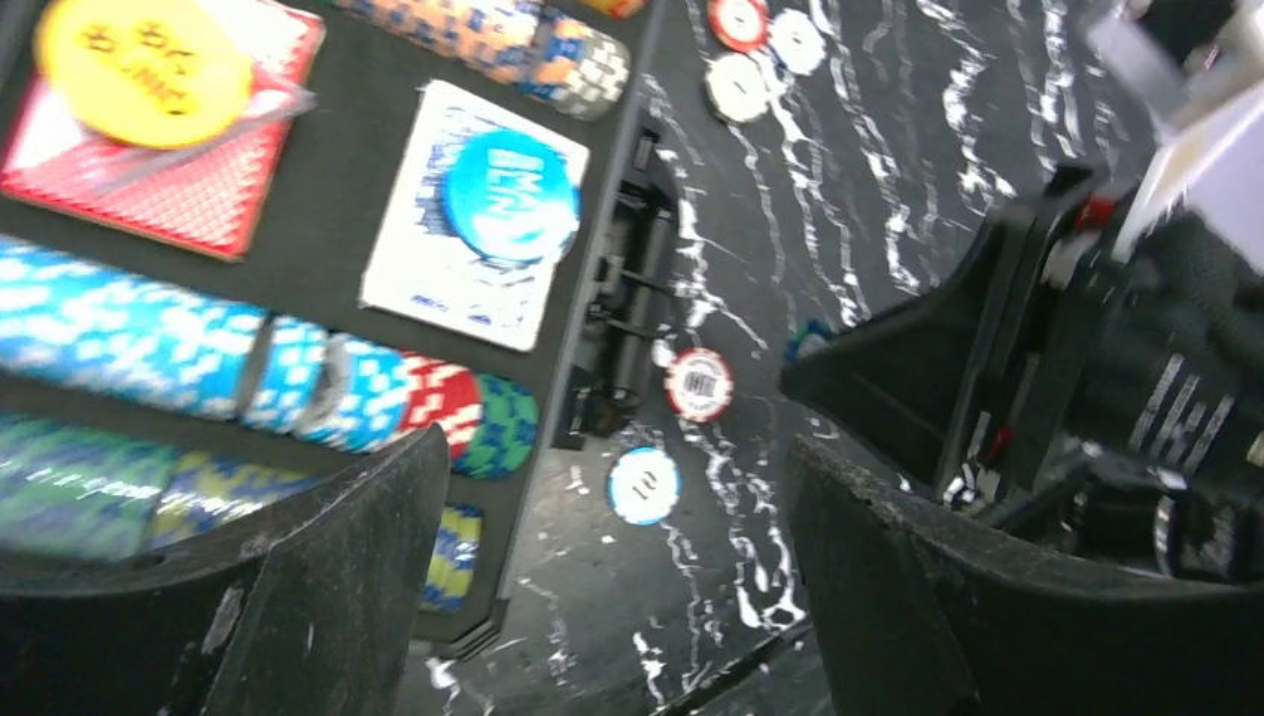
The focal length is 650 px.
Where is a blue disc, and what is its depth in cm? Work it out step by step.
Location: (512, 197)
Endpoints: (444, 196), (577, 196)
Apparent size = 577 - 444 = 133 px
Real size ≈ 5.0 cm
Distance = focal length × real size / apparent size = 650 × 5.0 / 133 = 24.4 cm
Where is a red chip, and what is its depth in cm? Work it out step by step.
Location: (444, 396)
Endpoints: (409, 399), (481, 418)
Apparent size = √((481 - 409)² + (418 - 399)²) = 74 px
Real size ≈ 2.7 cm
Distance = focal length × real size / apparent size = 650 × 2.7 / 74 = 23.7 cm
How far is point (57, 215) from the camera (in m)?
0.199
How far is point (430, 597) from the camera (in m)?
0.232
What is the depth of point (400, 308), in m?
0.236
